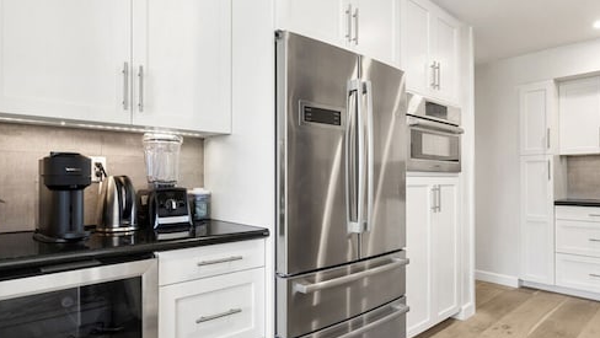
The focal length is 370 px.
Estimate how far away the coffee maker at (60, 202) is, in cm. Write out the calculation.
Endpoints: (66, 152), (62, 242)
True size ≈ 35.2 cm
Size in the image = sqrt((66 - 62)^2 + (242 - 152)^2) = 90 px
Depth = focal length * true size / size in the image = 370 * 35.2 / 90 = 144.7 cm
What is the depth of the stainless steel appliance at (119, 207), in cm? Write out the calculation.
Endpoints: (116, 175), (116, 232)
True size ≈ 26.6 cm
Size in the image = 232 - 175 = 57 px
Depth = focal length * true size / size in the image = 370 * 26.6 / 57 = 172.7 cm
